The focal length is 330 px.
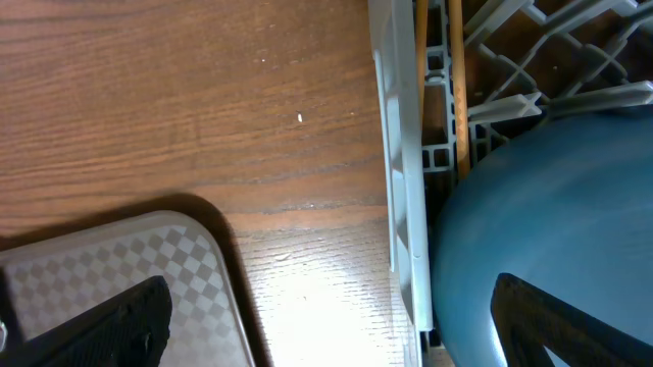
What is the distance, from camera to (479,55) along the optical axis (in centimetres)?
23.2

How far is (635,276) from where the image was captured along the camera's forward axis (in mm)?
138

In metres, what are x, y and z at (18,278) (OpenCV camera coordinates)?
(-0.283, 0.090, 0.305)

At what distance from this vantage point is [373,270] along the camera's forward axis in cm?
26.4

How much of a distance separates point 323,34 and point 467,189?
0.154 m

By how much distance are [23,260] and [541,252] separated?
15.97 inches

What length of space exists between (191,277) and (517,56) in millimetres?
306

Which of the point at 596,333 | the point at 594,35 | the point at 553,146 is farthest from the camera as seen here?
the point at 594,35

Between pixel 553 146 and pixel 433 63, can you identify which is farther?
pixel 433 63

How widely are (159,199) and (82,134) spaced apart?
8.9cm

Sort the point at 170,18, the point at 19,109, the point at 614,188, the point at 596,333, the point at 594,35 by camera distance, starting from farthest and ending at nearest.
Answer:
the point at 19,109 → the point at 170,18 → the point at 594,35 → the point at 614,188 → the point at 596,333

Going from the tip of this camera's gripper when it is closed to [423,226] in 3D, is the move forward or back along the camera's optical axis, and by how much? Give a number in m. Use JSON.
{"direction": "forward", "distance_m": 0.056}

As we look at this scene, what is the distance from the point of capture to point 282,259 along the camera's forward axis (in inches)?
10.76

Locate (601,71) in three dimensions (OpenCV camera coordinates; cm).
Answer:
(17.6, -7.0, 20.7)

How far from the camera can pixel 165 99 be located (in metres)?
0.271

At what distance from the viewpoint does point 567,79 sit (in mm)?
225

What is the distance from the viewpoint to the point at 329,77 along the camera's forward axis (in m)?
0.252

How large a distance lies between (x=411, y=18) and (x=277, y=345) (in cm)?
26.5

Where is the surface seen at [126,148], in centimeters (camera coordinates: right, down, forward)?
(-16.8, -2.9, 28.0)

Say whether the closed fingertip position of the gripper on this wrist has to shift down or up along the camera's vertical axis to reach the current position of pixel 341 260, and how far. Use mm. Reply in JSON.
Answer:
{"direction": "down", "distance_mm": 28}

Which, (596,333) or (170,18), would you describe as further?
(170,18)

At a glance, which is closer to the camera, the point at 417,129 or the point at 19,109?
the point at 417,129

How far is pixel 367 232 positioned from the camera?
261 mm

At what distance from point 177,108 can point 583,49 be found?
292 millimetres

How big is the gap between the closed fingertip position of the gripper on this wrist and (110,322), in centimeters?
5.2

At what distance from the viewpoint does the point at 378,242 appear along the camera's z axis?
26.1 centimetres

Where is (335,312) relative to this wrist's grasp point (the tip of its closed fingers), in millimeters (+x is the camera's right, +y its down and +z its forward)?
(10, 73, 178)
